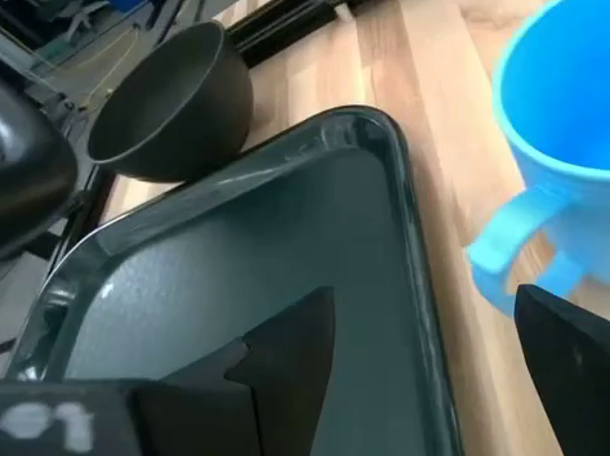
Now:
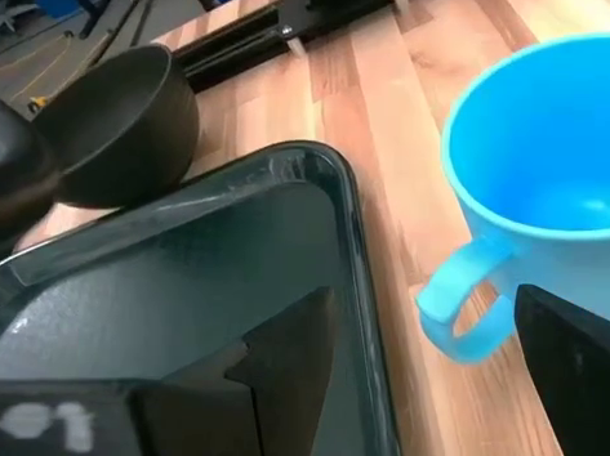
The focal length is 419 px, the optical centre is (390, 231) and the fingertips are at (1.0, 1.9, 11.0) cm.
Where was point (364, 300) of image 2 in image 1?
[417, 268]
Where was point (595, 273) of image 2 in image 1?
out of view
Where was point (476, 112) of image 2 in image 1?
[528, 55]
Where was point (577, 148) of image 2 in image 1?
out of view
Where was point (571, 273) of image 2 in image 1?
out of view
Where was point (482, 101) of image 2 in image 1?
[535, 43]
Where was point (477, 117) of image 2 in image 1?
[530, 61]
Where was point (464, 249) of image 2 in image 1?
[518, 198]
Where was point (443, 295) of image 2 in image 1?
[497, 245]
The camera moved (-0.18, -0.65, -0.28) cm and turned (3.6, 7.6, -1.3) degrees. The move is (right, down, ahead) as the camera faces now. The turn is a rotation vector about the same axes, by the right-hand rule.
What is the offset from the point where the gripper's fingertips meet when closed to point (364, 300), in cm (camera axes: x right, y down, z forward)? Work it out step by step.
Same point in image 1: (417, 268)
Lens distortion: small
Corrected for the turn = (417, 268) rotated by (-3.6, -7.6, 1.3) degrees = (360, 295)
Disparity in y = 295 − 300 = -5 px, too small to triangulate
Depth ≈ 20.3 cm
Right of the camera = (x − centre x) × depth ÷ focal length = (364 − 390) × 20.3 ÷ 419 = -1.3 cm
Down from the camera = (y − centre y) × depth ÷ focal length = (300 − 231) × 20.3 ÷ 419 = 3.3 cm
Offset = (right, down, depth) − fingertips = (-1.3, 3.3, 20.3) − (1.0, 1.9, 11.0) = (-2.3, 1.4, 9.3) cm
Between the fingers? no
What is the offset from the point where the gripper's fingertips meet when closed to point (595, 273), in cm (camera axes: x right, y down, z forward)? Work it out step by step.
Same point in image 1: out of view, so can't triangulate
Depth ≈ 12.2 cm
Right of the camera = (x − centre x) × depth ÷ focal length = (595 − 390) × 12.2 ÷ 419 = 6.0 cm
Down from the camera = (y − centre y) × depth ÷ focal length = (273 − 231) × 12.2 ÷ 419 = 1.2 cm
Offset = (right, down, depth) − fingertips = (6.0, 1.2, 12.2) − (1.0, 1.9, 11.0) = (5.0, -0.7, 1.2) cm
Between the fingers? maybe
